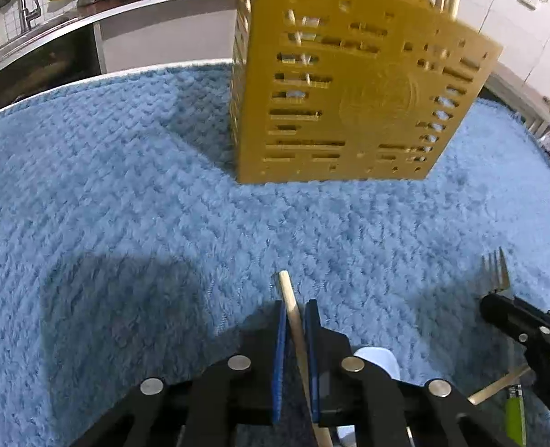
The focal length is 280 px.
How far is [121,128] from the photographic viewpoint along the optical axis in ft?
0.642

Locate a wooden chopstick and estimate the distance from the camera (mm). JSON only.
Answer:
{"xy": [295, 315], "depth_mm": 127}

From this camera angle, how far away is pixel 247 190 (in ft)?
0.565

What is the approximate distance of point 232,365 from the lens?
0.251 feet

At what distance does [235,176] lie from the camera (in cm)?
17.8

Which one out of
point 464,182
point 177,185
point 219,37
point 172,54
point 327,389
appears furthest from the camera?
point 219,37

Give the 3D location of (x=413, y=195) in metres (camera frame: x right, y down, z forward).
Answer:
(0.103, -0.022, 0.193)

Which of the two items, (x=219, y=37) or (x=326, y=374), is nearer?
(x=326, y=374)

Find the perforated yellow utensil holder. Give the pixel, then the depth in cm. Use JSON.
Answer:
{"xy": [355, 101], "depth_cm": 13.7}

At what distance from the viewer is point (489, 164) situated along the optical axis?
24.9cm

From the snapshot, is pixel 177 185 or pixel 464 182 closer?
pixel 177 185

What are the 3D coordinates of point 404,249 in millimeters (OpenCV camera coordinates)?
(80, 15, 162)

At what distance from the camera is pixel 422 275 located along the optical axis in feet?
0.502

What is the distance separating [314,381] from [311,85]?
0.126 m

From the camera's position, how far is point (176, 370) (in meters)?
0.108

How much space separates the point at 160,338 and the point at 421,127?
0.194 m

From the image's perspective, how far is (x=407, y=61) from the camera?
0.384ft

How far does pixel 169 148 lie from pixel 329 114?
0.113 m

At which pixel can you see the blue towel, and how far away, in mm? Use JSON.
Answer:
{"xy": [113, 205], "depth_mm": 153}

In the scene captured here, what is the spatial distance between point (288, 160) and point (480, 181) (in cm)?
20.3
